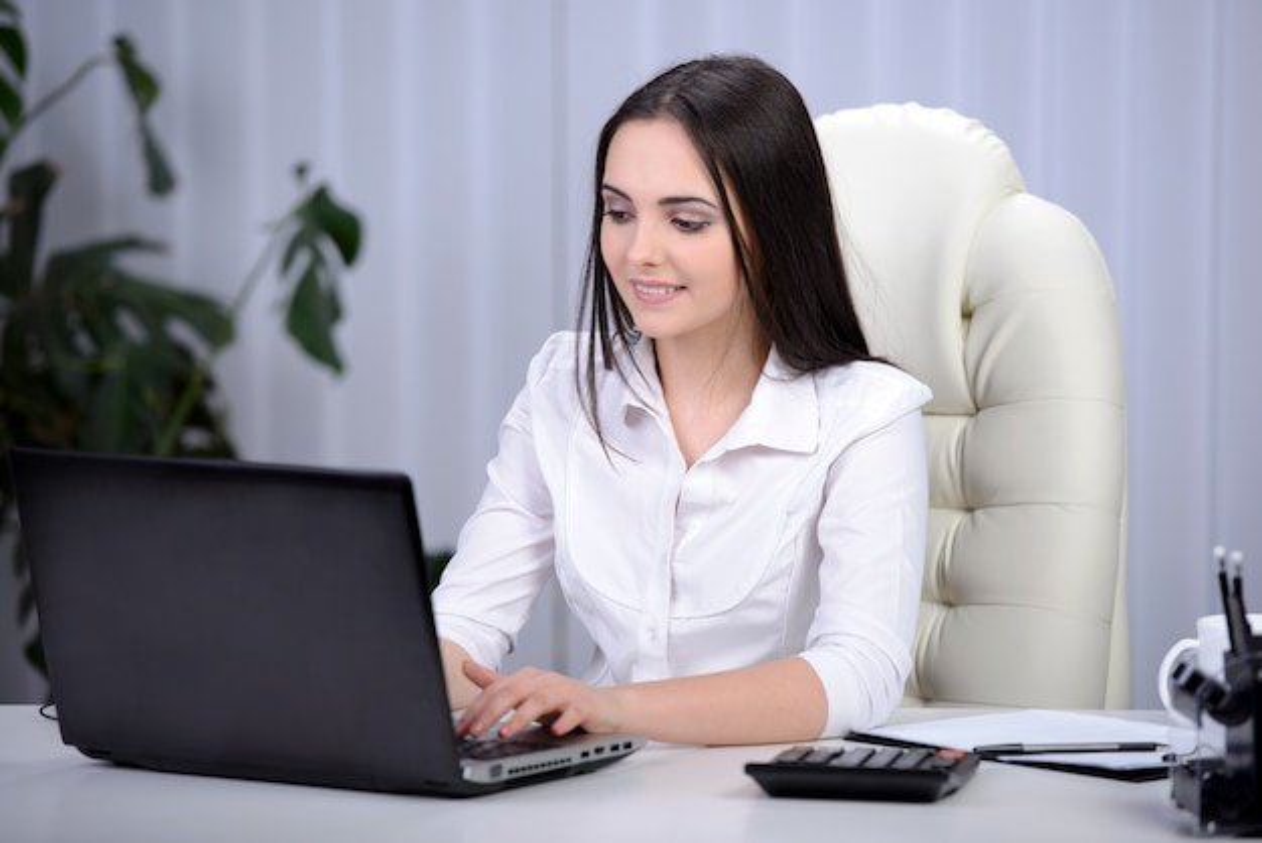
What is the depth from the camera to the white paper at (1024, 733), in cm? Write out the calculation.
Opposite edges: (866, 731), (1163, 760)
Physical size across the line of sight ≈ 22.3 cm
Size in the image = √((1163 − 866)² + (760 − 731)²) = 298 px
Focal length ≈ 3120 px
Distance from the camera = focal length × physical size ÷ size in the image = 3120 × 22.3 ÷ 298 = 233.5 cm
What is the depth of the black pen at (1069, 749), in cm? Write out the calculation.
Opposite edges: (973, 750), (1166, 744)
Physical size across the line of sight ≈ 13.9 cm
Size in the image = √((1166 − 973)² + (750 − 744)²) = 193 px
Distance from the camera = focal length × physical size ÷ size in the image = 3120 × 13.9 ÷ 193 = 224.7 cm
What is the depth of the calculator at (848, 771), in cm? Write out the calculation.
Opposite edges: (744, 768), (972, 777)
Physical size across the line of sight ≈ 15.4 cm
Size in the image = √((972 − 744)² + (777 − 768)²) = 228 px
Distance from the camera = focal length × physical size ÷ size in the image = 3120 × 15.4 ÷ 228 = 210.7 cm
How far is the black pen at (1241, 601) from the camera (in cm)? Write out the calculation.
Opposite edges: (1233, 551), (1248, 652)
Physical size across the line of sight ≈ 6.8 cm
Size in the image = √((1248 − 1233)² + (652 − 551)²) = 102 px
Distance from the camera = focal length × physical size ÷ size in the image = 3120 × 6.8 ÷ 102 = 208.0 cm
